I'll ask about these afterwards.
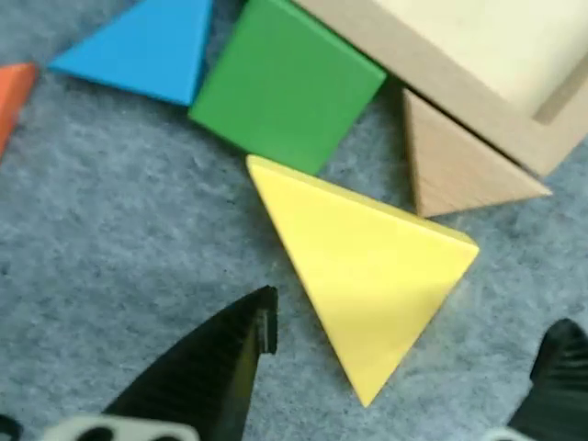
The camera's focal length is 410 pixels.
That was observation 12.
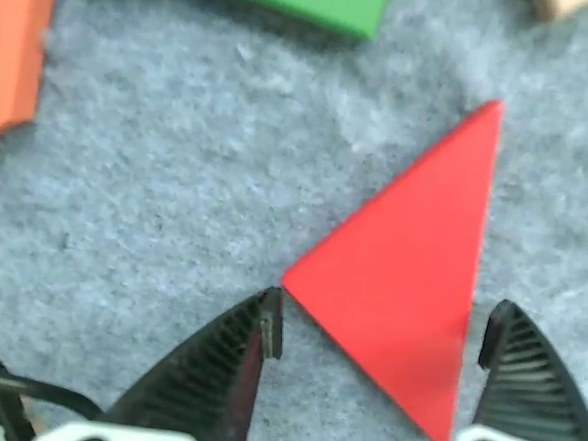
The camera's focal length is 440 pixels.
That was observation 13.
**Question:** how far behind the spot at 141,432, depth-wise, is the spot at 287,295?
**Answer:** about 4.9 cm

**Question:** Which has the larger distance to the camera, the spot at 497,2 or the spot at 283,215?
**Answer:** the spot at 283,215

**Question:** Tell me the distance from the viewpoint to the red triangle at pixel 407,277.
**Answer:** about 11.0 cm

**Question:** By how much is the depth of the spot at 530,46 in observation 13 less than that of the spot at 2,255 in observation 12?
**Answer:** 3.0 cm

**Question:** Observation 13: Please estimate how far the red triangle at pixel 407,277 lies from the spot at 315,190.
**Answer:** about 3.2 cm

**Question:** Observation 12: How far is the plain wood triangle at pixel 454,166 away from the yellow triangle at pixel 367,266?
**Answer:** about 3.4 cm

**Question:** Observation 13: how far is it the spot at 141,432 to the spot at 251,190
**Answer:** about 6.0 cm

